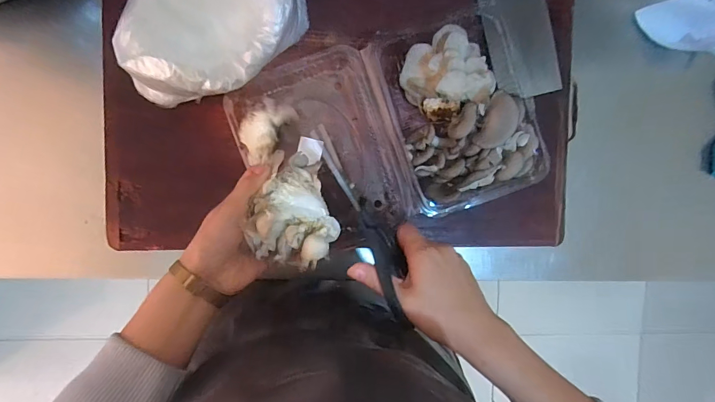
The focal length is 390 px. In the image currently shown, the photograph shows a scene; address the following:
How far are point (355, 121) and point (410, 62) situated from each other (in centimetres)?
9.5

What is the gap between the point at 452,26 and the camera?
460 mm

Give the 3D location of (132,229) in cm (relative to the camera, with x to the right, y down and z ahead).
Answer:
(-27.5, 3.4, 48.0)

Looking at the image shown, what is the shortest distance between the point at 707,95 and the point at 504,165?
433 millimetres

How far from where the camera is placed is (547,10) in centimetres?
51.4

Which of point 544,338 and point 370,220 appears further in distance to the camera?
point 544,338

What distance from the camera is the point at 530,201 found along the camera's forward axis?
52.7 centimetres

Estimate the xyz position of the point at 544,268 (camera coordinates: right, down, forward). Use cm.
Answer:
(27.8, 10.0, 58.2)

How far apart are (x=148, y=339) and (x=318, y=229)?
0.162 m

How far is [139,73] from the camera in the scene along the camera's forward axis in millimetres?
382

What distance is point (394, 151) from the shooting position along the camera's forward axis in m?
0.471

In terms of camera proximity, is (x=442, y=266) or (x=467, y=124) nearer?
(x=442, y=266)

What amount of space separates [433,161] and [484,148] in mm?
57

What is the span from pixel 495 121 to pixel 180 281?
352 millimetres

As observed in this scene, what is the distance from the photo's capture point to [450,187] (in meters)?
0.469

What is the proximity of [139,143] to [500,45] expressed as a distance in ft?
1.475

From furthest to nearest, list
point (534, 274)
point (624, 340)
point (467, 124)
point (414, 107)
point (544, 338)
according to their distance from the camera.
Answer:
1. point (544, 338)
2. point (624, 340)
3. point (534, 274)
4. point (414, 107)
5. point (467, 124)

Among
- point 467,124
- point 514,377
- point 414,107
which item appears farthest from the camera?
point 414,107

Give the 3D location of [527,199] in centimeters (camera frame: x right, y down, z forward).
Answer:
(22.7, -0.3, 52.4)

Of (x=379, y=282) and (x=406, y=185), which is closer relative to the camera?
(x=379, y=282)

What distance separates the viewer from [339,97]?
480 mm

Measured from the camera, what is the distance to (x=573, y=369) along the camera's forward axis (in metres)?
1.688

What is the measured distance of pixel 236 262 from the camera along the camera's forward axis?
35.1 cm
